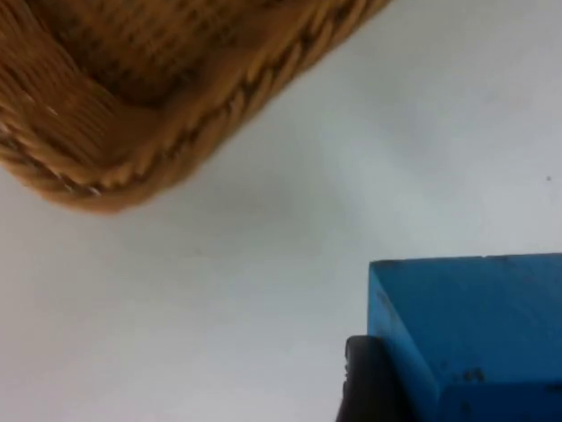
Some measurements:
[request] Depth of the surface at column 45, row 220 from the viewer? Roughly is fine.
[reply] about 25 cm
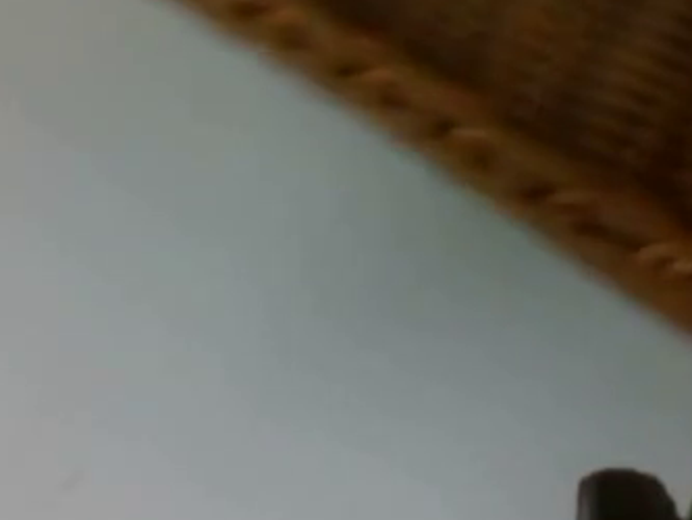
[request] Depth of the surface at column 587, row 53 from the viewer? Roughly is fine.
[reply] about 31 cm
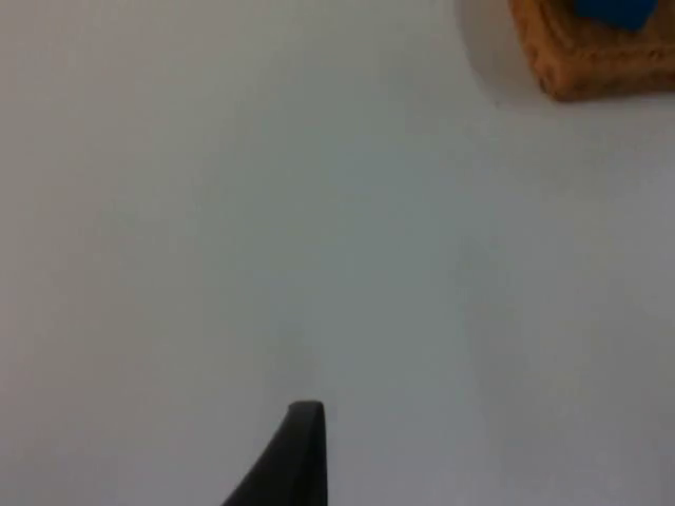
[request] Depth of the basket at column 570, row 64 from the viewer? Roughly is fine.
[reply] about 40 cm
